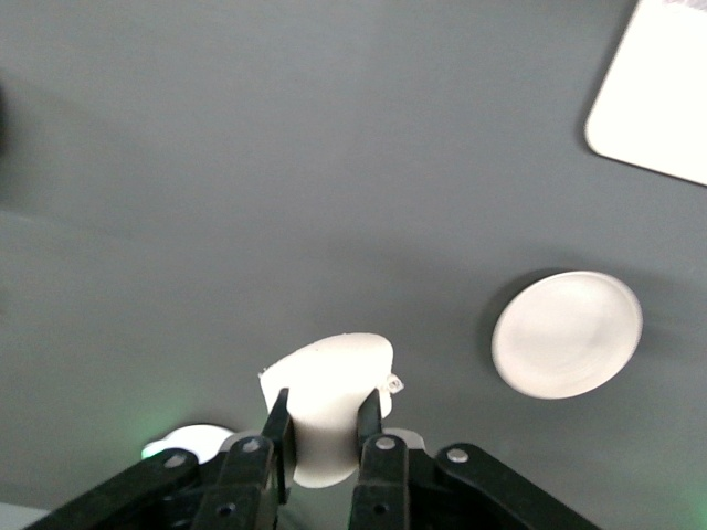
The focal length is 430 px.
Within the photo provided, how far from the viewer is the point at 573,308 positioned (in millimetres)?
592

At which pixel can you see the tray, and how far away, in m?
[653, 95], 0.491 m

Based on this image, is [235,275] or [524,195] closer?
[524,195]

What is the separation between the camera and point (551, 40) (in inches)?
18.66

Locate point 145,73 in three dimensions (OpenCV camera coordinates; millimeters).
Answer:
(-242, -225, 485)

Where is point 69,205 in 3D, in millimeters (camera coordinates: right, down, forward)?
(-367, -81, 541)

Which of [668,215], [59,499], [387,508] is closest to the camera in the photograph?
[387,508]

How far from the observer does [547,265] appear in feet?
1.880

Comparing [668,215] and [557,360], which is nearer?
[668,215]

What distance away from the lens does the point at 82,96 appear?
0.494m

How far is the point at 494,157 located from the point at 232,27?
0.336 metres

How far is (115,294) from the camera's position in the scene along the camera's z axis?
0.587m

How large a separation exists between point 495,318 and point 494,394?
0.428 ft

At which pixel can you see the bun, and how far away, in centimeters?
[327,387], 14.5 centimeters

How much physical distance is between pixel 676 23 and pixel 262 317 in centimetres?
60.2

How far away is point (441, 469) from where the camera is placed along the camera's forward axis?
0.108 m

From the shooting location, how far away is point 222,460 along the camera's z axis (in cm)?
11.9

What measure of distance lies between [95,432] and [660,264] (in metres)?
0.870

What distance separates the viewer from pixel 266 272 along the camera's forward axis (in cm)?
57.5

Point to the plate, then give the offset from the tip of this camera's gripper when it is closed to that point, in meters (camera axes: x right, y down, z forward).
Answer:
(568, 332), offset (0.311, 0.028, 0.442)
